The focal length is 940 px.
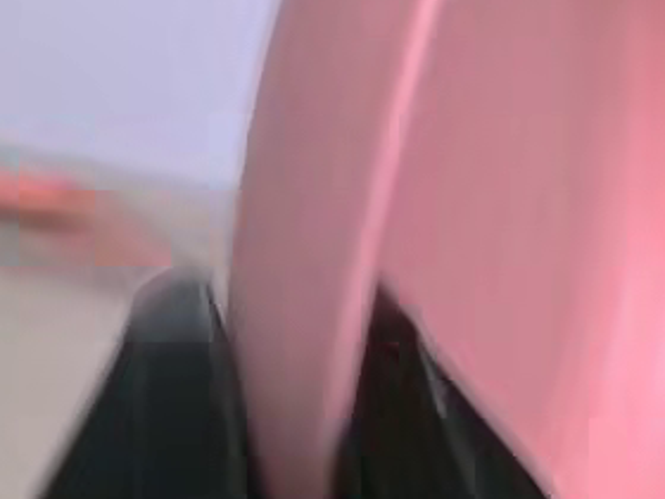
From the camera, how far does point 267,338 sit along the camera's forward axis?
67mm

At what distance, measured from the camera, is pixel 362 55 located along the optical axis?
0.06 m

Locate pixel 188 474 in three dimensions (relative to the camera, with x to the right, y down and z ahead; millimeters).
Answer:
(-9, 14, 58)

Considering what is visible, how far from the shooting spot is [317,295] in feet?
0.21

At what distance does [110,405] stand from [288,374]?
0.49 inches

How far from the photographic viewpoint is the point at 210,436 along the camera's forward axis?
6.1 centimetres

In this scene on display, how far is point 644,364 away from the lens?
21.3 cm

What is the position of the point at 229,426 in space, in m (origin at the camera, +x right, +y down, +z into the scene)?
(-0.007, 0.012, 0.062)

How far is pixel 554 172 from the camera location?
0.596 ft

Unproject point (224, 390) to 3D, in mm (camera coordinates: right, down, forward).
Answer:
(-7, 10, 65)

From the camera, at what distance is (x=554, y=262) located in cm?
18.9

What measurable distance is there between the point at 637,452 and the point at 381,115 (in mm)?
173

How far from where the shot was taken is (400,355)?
0.234 ft

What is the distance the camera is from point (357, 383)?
6.7cm

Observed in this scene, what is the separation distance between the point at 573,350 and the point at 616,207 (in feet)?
0.10
